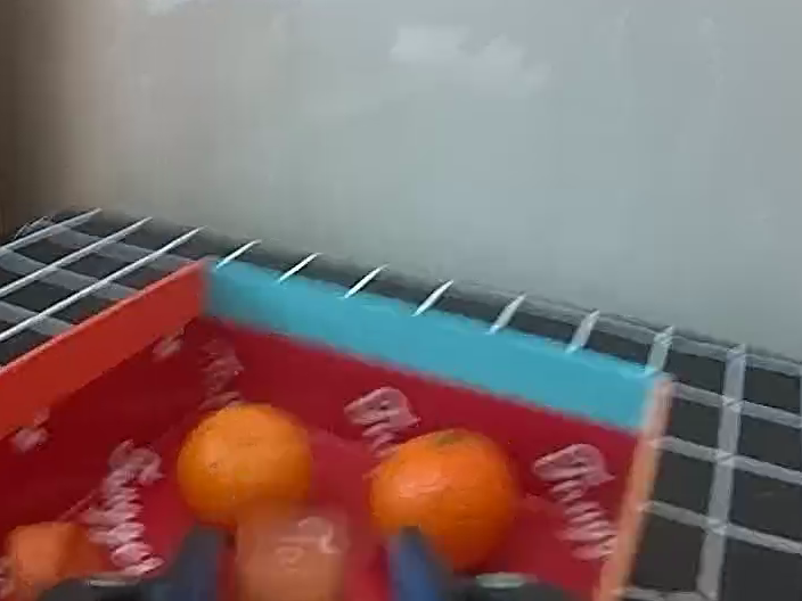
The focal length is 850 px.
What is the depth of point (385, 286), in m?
0.448
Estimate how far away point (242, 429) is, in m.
0.249
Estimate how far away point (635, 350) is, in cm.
38.8
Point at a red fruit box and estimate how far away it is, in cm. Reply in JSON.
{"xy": [75, 430], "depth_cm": 26.4}
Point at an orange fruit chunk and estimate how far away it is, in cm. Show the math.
Location: (449, 486)
Edge pixels: (383, 462), (512, 523)
Size in the image = sqrt((512 - 383)^2 + (523 - 462)^2) = 143 px
Actual size: about 4.1 cm
Depth = focal length * actual size / size in the image = 850 * 4.1 / 143 = 24.4 cm
